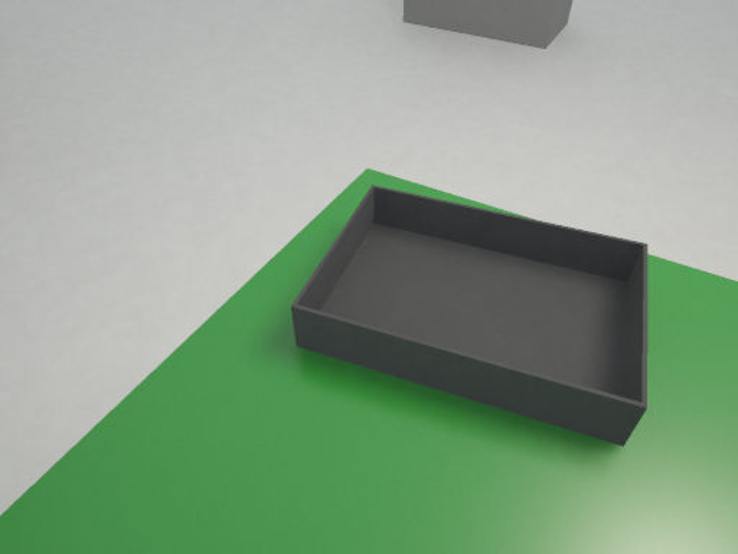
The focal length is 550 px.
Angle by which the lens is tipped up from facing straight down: 47°
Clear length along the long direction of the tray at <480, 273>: 26.9 cm
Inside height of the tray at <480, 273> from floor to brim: 4.8 cm
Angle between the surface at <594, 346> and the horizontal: 0°
